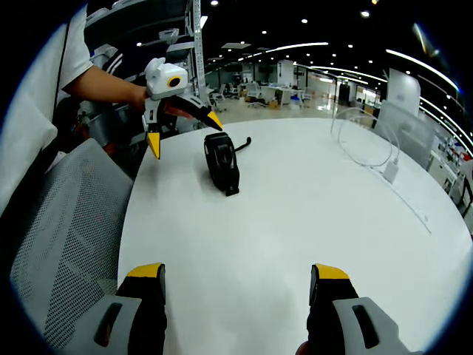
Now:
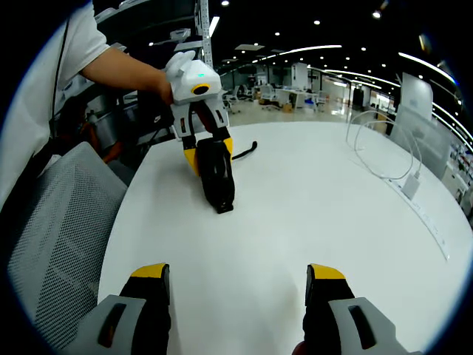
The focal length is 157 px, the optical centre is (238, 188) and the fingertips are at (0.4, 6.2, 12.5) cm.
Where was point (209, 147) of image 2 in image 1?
[216, 141]
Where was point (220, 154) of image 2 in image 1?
[228, 146]
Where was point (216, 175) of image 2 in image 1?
[224, 164]
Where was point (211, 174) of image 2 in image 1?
[220, 163]
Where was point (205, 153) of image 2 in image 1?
[212, 146]
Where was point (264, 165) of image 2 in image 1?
[256, 159]
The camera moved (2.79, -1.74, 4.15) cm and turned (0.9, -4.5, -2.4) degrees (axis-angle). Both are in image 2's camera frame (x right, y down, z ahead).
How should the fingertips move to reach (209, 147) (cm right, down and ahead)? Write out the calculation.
Match in image 1: (216, 141)
Lens distortion: small
Without the rotation = (216, 141) rotated by (-0.9, 4.5, 2.4) degrees = (230, 143)
Shift in x = 230 - 209 = 21 px
Pixels from centre = 230 - 238 = -8 px
Depth = (focal length · move right - pixels from centre · move ahead) / shift = (157 · 2.79 - (-8) · 4.15) / 21 = (438.03 - (-33.2)) / 21 = 471.23 / 21 = 22.4 cm
Right of the camera ≈ -4.4 cm
Down from the camera ≈ -6.0 cm
Offset = (right, down, depth) - fingertips = (-4.4, -6.0, 22.4) - (0.4, 6.2, 12.5) = (-4.8, -12.2, 9.9) cm
Between the fingers? no
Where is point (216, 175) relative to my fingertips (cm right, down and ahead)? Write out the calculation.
Match in image 1: (224, 164)
Lens distortion: small
Without the rotation = (224, 164) rotated by (-0.9, 4.5, 2.4) degrees = (237, 166)
Shift in x = 237 - 216 = 21 px
Pixels from centre = 237 - 238 = -1 px
Depth = (focal length · move right - pixels from centre · move ahead) / shift = (157 · 2.79 - (-1) · 4.15) / 21 = (438.03 - (-4.15)) / 21 = 442.18 / 21 = 21.1 cm
Right of the camera ≈ -3.1 cm
Down from the camera ≈ -1.7 cm
Offset = (right, down, depth) - fingertips = (-3.1, -1.7, 21.1) - (0.4, 6.2, 12.5) = (-3.5, -7.9, 8.6) cm
Between the fingers? no
